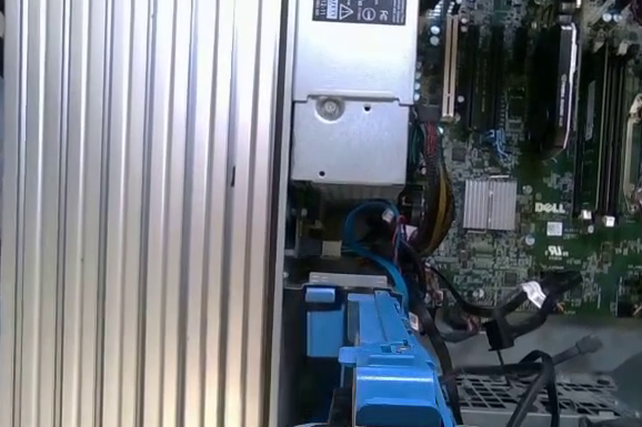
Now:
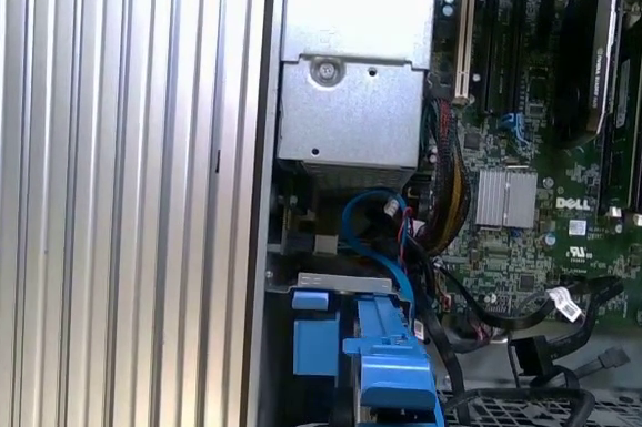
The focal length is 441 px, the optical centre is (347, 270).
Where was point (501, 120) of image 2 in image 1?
[484, 135]
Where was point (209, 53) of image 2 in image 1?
[224, 81]
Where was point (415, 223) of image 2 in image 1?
[408, 228]
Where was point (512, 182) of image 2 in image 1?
[494, 190]
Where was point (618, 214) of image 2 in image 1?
[588, 216]
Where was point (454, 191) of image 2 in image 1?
[440, 201]
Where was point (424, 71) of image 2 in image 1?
[409, 106]
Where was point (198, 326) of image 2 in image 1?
[218, 323]
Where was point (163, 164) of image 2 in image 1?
[185, 180]
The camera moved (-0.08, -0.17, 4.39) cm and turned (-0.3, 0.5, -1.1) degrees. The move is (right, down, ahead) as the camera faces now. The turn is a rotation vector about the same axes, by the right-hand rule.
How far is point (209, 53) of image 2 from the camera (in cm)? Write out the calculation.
Same point in image 1: (224, 81)
Lens distortion: small
Corrected for the turn = (224, 81) rotated by (0.3, -0.5, 1.1) degrees = (223, 75)
Parallax in y = 75 − 53 = 22 px
Pixels from centre = 75 − 270 = -195 px
Depth = (focal length × move down − pixels from centre × move ahead) ÷ parallax = (441 × (-0.17) − (-195) × 4.39) ÷ 22 = (-74.97 − (-856.05)) ÷ 22 = 781.08 ÷ 22 = 35.5 cm
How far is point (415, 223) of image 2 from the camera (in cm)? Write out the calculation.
Same point in image 1: (408, 228)
Lens distortion: small
Corrected for the turn = (408, 228) rotated by (0.3, -0.5, 1.1) degrees = (405, 227)
Parallax in x = 405 − 415 = -10 px
Pixels from centre = 405 − 347 = 58 px
Depth = (focal length × move right − pixels from centre × move ahead) ÷ parallax = (441 × (-0.08) − 58 × 4.39) ÷ (-10) = (-35.28 − 254.62) ÷ (-10) = -289.9 ÷ (-10) = 29.0 cm
